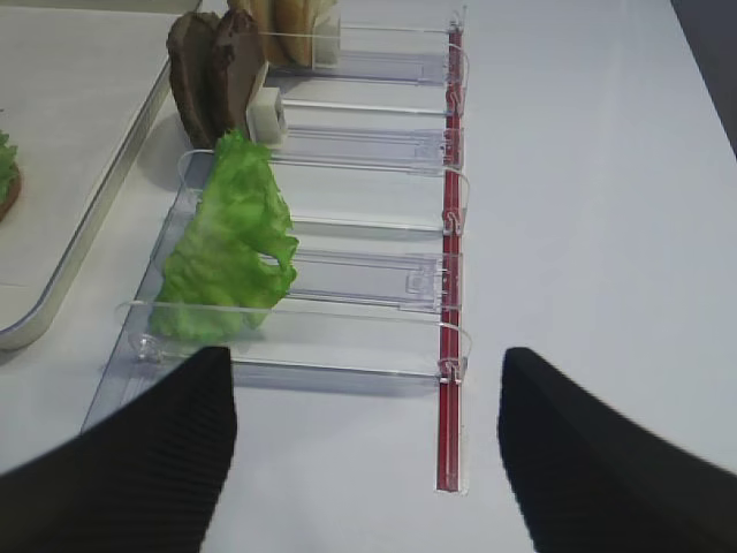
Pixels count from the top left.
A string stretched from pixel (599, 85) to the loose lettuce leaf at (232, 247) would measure 33.1 cm.
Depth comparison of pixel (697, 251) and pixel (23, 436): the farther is pixel (697, 251).
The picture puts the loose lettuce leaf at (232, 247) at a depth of 28.5 cm.
